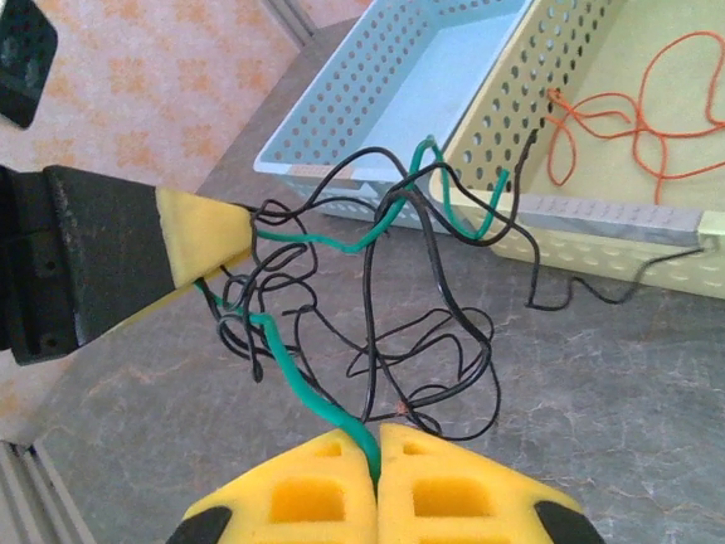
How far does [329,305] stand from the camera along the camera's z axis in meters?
0.410

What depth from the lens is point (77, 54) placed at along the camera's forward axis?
61.3 cm

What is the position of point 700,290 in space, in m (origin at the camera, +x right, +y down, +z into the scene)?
(0.169, 0.009, 0.239)

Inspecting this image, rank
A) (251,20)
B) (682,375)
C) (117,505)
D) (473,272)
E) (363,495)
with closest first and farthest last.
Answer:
(363,495), (682,375), (473,272), (117,505), (251,20)

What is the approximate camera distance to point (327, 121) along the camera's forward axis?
19.02 inches

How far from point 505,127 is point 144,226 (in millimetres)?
247

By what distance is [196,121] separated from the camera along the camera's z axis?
728 mm

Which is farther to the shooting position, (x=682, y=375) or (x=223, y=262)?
(x=682, y=375)

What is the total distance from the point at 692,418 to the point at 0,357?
2.335ft

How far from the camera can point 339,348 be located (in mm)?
377

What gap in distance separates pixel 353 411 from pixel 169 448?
192 millimetres

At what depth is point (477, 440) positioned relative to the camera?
0.275 metres

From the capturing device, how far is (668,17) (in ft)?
1.176

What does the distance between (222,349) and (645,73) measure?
414mm

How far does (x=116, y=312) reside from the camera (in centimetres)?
16.5

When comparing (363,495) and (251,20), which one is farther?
(251,20)

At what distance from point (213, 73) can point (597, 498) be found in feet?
2.383

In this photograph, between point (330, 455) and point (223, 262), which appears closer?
point (330, 455)

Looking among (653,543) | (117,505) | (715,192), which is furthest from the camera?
(117,505)

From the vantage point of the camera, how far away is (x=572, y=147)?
346 millimetres

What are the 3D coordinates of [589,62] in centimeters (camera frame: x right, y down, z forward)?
(17.9, -16.5, 37.6)

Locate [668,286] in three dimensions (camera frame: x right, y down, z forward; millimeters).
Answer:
(162, 8, 253)

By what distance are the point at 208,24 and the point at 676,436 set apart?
756 mm
